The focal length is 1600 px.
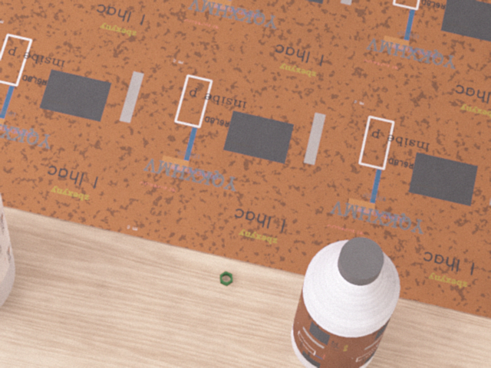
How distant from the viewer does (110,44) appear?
2.131 metres

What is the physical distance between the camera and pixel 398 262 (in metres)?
2.029

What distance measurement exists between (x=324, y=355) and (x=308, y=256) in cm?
86.9

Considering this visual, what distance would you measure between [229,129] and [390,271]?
1007mm

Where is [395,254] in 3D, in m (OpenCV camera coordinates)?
(0.191, 0.089, 2.034)

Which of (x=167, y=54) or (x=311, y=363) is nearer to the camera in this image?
(x=311, y=363)

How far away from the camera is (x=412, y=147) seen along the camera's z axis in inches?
82.51

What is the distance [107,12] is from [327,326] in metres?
1.123

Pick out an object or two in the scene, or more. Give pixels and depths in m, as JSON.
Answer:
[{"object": "bottle", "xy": [344, 305], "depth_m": 1.084}]

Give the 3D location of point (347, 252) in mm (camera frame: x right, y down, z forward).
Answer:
(68, 46, 1063)

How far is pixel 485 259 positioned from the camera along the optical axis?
2.038 metres

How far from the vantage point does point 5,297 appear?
3.964 ft

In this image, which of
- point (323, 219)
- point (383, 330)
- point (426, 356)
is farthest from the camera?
point (323, 219)

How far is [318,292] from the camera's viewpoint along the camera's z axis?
109.4 centimetres

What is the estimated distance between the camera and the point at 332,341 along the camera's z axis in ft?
3.693

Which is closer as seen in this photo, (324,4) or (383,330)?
(383,330)

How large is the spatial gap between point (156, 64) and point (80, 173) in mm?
187

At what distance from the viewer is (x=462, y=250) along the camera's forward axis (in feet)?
6.696
